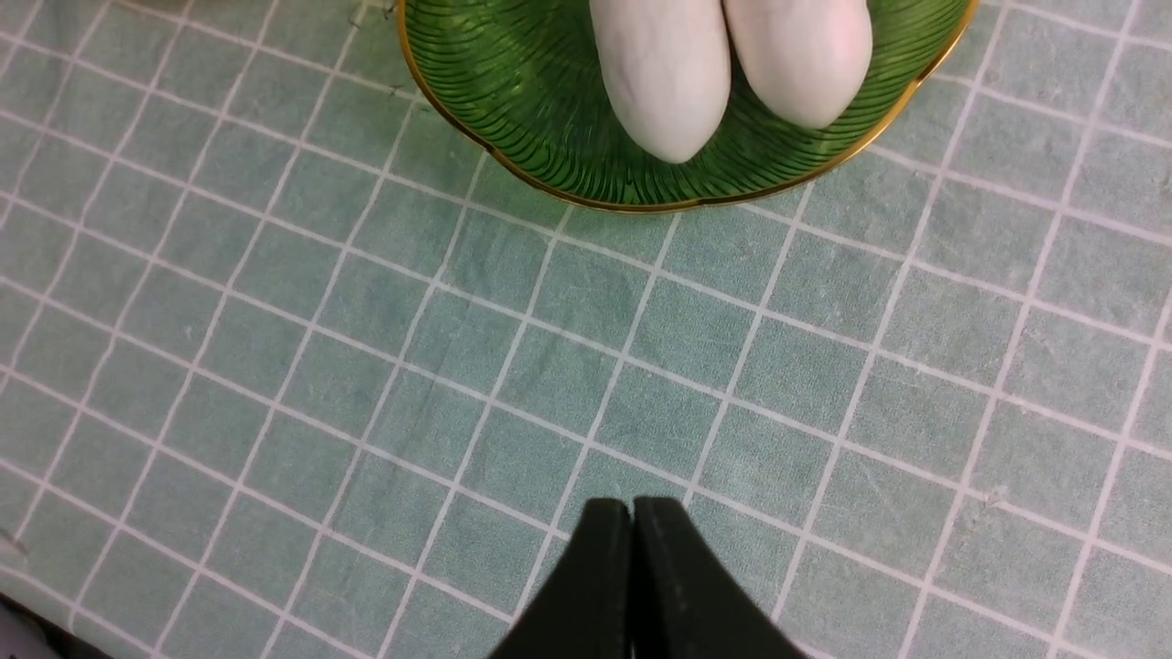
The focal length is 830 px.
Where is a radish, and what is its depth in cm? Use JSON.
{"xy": [661, 37], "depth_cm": 32.9}
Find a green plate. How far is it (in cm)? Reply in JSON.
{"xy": [502, 56], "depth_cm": 39.2}
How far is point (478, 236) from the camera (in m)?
0.38
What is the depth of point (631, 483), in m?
0.35
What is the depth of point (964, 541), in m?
0.32
